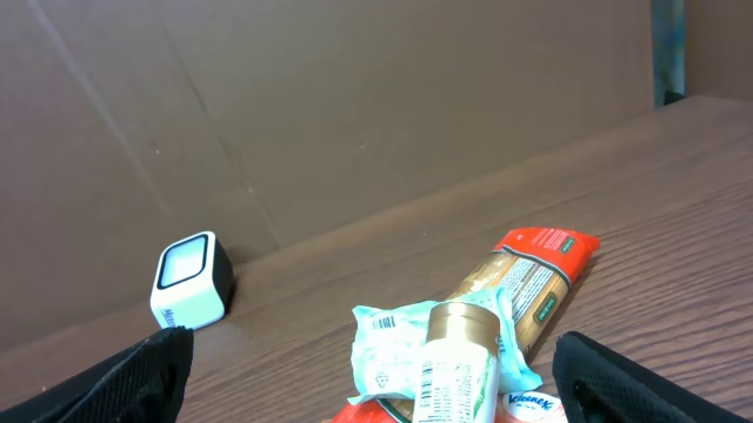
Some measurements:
the packet located at column 391, row 334 left-right relation to gripper = right
depth of the packet located at column 391, row 334 (mm) = 289
